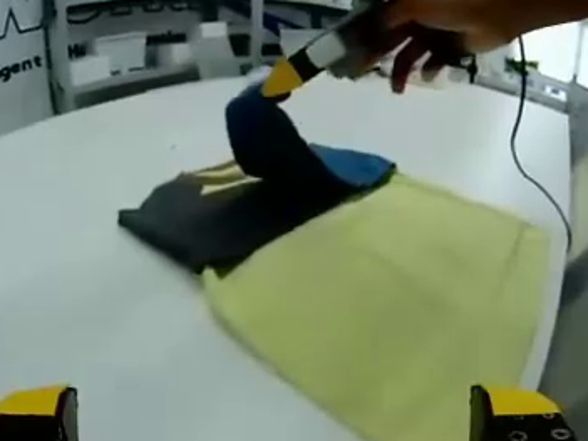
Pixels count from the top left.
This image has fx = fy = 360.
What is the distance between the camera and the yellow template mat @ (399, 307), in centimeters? Estimated at 26.9 centimeters.
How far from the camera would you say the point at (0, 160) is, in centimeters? The point at (0, 160) sits about 56.1 centimeters away.
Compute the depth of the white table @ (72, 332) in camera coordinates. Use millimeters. Looks like 224 millimeters.
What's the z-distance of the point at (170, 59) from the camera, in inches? The camera is 88.1 inches from the point at (170, 59).
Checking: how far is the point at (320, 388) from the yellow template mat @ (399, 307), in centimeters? approx 9.9 centimeters
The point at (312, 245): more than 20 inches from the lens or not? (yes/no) no
